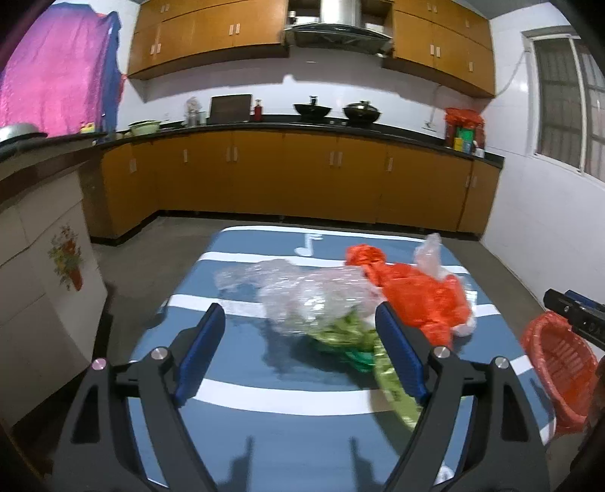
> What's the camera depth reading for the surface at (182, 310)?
0.9 feet.
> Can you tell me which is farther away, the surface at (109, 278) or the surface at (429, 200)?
The surface at (429, 200).
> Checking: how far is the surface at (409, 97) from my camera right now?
5.6 feet.
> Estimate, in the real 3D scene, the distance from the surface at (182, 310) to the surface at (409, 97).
7.9 feet.
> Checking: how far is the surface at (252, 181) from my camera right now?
5.4 feet.
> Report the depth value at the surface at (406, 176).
5.1 feet.
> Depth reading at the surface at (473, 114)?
5.0 feet.
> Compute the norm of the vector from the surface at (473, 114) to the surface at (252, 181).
7.3 feet.
